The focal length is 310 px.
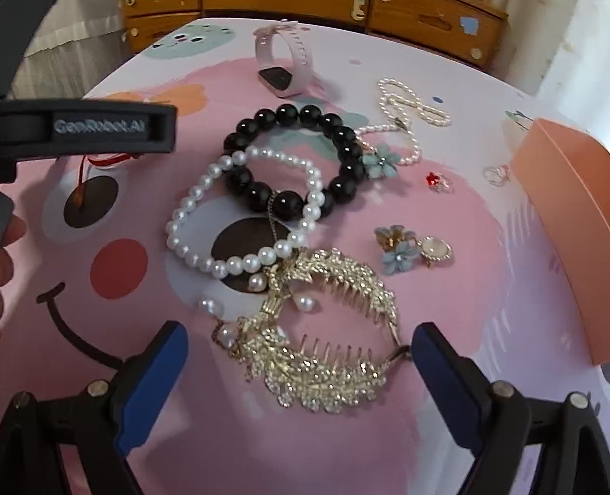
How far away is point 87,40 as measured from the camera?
692 mm

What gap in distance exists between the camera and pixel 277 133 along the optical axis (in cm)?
18.8

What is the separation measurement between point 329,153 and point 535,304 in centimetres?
15.4

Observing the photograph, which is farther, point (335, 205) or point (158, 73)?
point (158, 73)

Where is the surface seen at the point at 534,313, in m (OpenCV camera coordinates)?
(0.128, 0.037, 0.133)

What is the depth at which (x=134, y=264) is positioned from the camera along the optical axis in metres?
0.132

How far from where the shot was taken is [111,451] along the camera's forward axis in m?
0.047

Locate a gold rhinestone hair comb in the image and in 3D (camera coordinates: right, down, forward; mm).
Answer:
[328,361], at (10, 46, 117)

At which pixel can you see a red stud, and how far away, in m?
[433, 179], 0.168 m

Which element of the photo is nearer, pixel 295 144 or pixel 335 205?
pixel 335 205

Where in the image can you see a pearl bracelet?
[199, 191]

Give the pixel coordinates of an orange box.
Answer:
(598,221)

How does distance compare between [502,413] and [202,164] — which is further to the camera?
[202,164]

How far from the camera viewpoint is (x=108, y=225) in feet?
0.468

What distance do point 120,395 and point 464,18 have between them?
0.869 metres

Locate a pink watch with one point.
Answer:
(284, 77)

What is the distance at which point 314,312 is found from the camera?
0.128 m

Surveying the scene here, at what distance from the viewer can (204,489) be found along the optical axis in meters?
0.085

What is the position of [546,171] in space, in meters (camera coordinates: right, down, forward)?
(0.168, -0.051, 0.158)

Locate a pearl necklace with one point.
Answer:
[408,97]

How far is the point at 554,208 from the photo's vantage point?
157 mm

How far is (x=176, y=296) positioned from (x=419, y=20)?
0.808m

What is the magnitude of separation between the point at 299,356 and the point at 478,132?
0.229 metres
